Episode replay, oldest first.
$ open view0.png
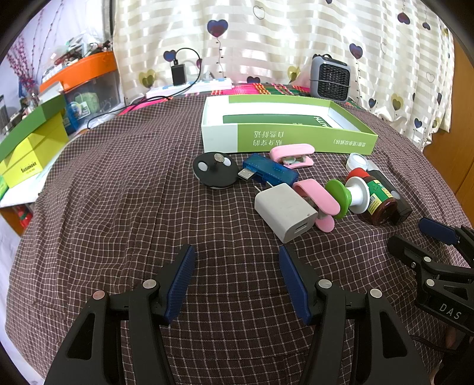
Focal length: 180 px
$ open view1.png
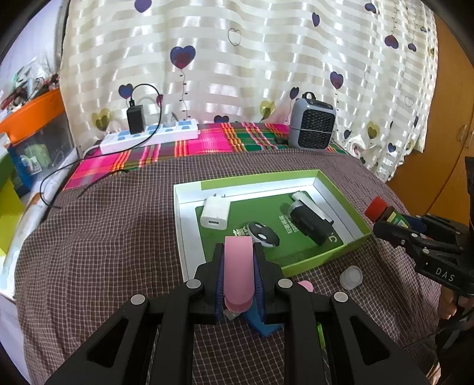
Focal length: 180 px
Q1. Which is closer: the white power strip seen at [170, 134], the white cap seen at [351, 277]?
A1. Between the white power strip seen at [170, 134] and the white cap seen at [351, 277], the one closer to the camera is the white cap.

